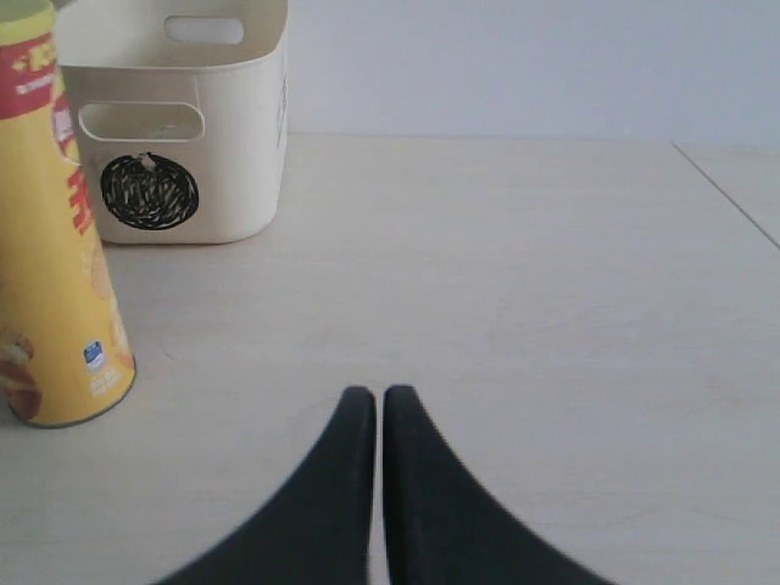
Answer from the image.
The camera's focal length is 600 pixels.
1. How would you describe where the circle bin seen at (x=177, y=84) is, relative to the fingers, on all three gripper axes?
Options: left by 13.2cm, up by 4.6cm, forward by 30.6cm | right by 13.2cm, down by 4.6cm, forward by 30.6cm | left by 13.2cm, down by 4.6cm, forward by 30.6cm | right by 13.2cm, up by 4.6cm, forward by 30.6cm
left by 13.2cm, up by 4.6cm, forward by 30.6cm
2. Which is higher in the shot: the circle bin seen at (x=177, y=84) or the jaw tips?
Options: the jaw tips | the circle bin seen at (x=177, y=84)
the circle bin seen at (x=177, y=84)
